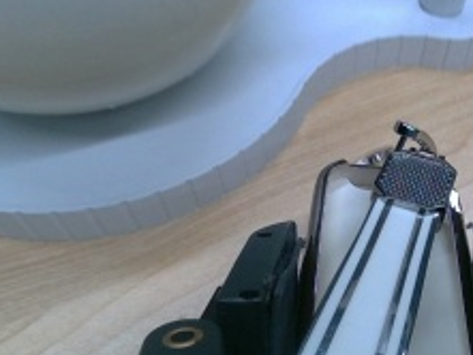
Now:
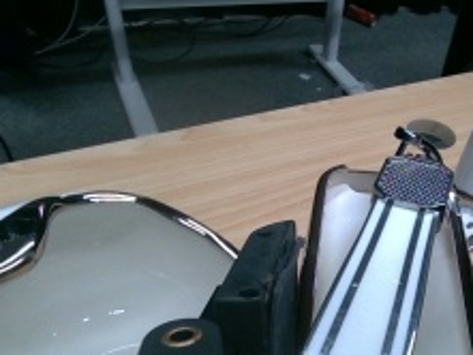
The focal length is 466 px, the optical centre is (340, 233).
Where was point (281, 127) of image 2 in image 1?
out of view
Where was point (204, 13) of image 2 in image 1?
out of view
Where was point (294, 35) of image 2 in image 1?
out of view
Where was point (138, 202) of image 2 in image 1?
out of view
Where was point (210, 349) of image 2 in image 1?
on the gripper
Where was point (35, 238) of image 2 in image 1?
out of view
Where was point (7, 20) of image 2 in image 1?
out of view
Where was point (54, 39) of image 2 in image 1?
out of view
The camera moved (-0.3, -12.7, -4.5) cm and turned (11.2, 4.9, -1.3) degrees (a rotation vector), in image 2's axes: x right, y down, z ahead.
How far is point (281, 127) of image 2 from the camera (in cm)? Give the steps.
In image 1: out of view, so can't triangulate
Estimated depth ~ 42.6 cm
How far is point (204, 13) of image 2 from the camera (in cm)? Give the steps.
In image 1: out of view, so can't triangulate
Estimated depth ~ 200.9 cm
